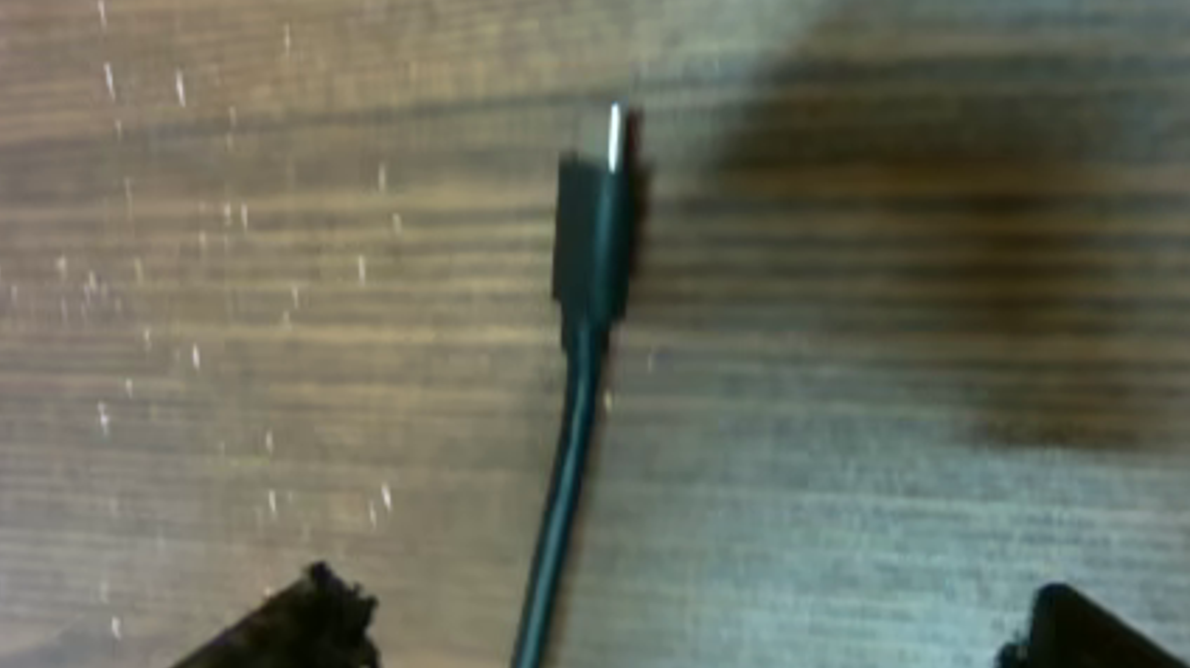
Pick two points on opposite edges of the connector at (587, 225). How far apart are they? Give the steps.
Real size ≈ 1.0 cm
Opposite edges: (555, 223), (634, 228)
Apparent size = √((634 - 555)² + (228 - 223)²) = 79 px
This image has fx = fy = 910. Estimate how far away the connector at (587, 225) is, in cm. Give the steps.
Distance from the camera = focal length × real size / apparent size = 910 × 1.0 / 79 = 11.5 cm
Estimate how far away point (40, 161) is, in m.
0.145
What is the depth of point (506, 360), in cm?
13.4
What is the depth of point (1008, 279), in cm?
11.4
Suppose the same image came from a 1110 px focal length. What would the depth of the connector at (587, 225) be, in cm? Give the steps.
Distance from the camera = focal length × real size / apparent size = 1110 × 1.0 / 79 = 14.1 cm
